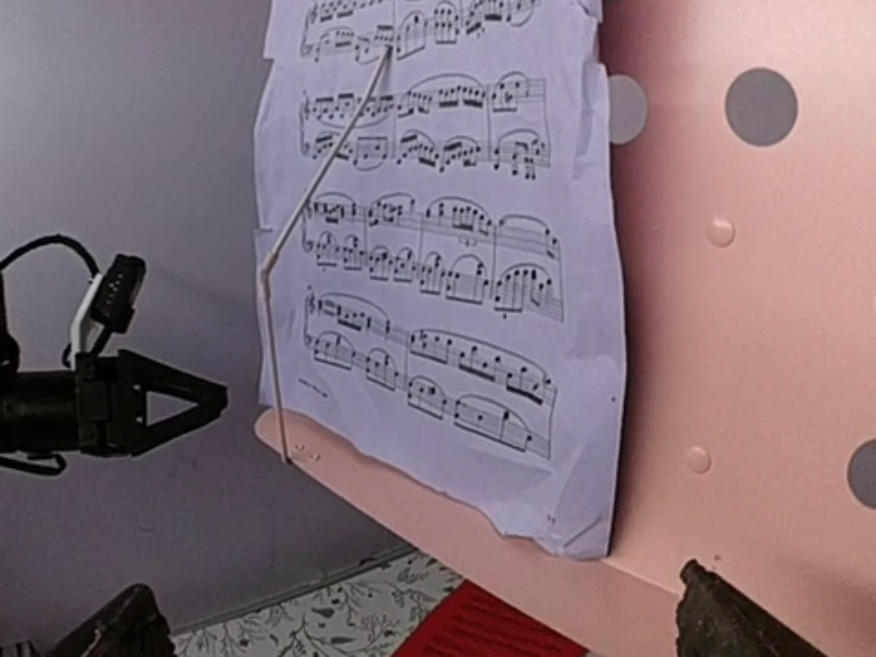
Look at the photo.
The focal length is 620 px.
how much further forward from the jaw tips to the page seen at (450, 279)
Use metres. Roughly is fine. 0.14 m in the pointing direction.
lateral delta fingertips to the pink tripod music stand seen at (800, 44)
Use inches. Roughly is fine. That's 4 in to the right.
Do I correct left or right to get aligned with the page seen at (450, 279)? From what I can see, right.
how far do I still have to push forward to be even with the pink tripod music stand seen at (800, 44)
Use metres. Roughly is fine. Approximately 0.07 m.
